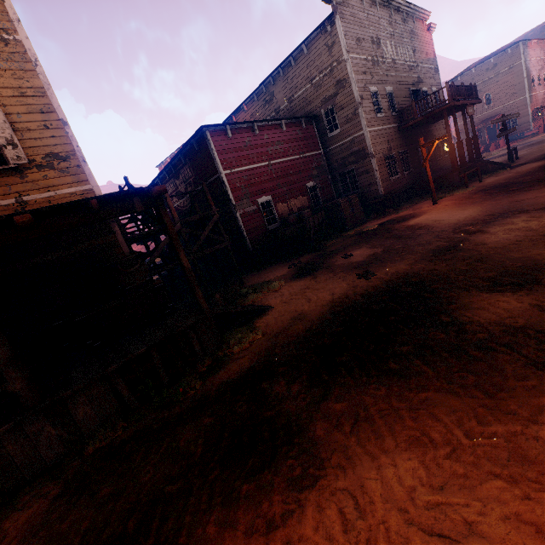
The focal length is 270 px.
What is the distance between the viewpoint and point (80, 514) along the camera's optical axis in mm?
3230

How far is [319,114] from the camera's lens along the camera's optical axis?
17.4m

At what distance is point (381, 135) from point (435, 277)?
14.1 m

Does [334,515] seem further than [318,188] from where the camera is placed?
No

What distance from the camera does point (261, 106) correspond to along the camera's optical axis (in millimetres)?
20484

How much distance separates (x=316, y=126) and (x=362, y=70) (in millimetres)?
3794

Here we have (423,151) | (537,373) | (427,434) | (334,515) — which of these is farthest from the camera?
(423,151)

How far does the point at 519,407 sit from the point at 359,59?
19.0m

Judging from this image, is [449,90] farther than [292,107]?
No

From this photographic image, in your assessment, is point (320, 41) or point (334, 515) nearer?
point (334, 515)

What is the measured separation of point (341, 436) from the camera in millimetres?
3002

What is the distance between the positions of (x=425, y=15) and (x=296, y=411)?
30.7 m

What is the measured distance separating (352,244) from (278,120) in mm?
8573

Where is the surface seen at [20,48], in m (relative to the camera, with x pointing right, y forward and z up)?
(-6.69, 7.25, 5.94)

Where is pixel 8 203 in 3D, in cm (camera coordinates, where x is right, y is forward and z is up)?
(-674, 694, 177)

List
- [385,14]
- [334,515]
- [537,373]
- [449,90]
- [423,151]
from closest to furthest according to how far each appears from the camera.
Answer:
[334,515] < [537,373] < [423,151] < [449,90] < [385,14]

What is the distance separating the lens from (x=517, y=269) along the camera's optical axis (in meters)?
5.11

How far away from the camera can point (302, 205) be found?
16.4 meters

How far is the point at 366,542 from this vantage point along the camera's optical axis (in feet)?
6.77

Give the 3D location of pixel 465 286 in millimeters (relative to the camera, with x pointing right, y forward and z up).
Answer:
(3661, 5172, -267)

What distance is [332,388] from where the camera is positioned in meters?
3.80

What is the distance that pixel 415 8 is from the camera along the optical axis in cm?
2006

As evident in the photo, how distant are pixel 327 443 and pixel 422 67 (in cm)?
2774
